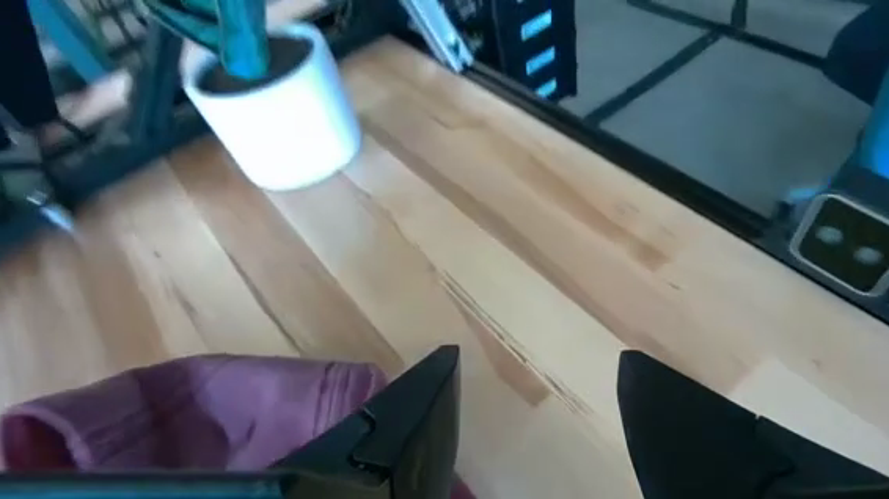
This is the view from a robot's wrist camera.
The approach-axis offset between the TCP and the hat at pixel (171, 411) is 98 mm.
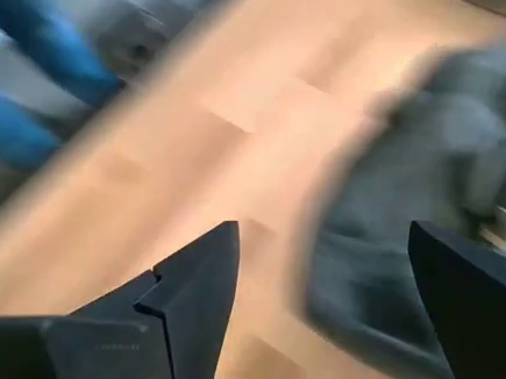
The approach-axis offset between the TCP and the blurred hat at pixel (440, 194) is 167 mm.
